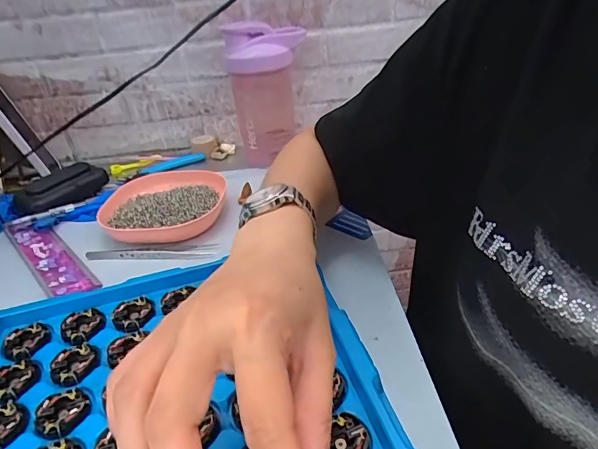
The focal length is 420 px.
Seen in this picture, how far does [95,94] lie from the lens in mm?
612

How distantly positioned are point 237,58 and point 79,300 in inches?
13.14

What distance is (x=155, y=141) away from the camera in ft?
2.145

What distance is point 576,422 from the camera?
21.1 centimetres

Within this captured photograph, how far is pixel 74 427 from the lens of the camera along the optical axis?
260mm

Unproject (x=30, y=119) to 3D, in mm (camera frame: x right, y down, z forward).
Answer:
(-392, -153, 615)

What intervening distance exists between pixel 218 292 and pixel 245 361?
0.119 ft

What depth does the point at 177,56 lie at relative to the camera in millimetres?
573

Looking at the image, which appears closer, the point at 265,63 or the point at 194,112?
the point at 265,63

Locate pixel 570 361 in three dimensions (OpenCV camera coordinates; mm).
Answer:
(134, 67, 208)

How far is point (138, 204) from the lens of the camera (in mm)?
469

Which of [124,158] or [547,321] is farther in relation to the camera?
[124,158]

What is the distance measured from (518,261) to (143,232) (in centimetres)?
33.6

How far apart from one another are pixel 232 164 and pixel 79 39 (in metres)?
0.265

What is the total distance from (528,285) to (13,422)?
311 mm

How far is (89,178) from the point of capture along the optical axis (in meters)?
0.541

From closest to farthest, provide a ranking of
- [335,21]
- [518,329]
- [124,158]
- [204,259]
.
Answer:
[518,329] → [204,259] → [335,21] → [124,158]

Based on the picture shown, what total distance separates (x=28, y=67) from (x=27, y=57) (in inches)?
0.55

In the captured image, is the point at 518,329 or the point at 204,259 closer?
the point at 518,329

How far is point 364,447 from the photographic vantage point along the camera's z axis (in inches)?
9.15

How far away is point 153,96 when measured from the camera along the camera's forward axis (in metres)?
0.615

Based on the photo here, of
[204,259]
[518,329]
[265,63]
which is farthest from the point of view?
[265,63]

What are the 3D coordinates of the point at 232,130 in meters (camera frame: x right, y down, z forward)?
(-0.101, -0.144, 0.644)
